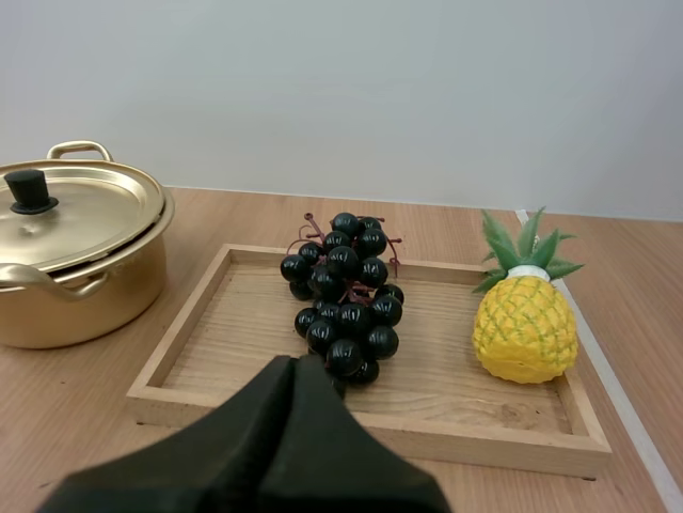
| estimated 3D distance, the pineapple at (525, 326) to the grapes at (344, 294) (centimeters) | 11.4 |
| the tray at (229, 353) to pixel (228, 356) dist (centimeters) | 0.3 |
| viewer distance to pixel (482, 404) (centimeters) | 24.7 |
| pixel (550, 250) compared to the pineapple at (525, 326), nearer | pineapple at (525, 326) |
